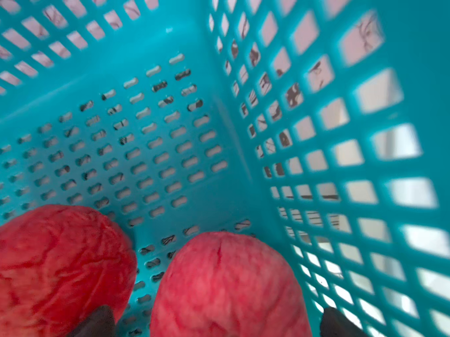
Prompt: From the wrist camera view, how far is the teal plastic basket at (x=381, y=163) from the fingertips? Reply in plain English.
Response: 3.2 inches.

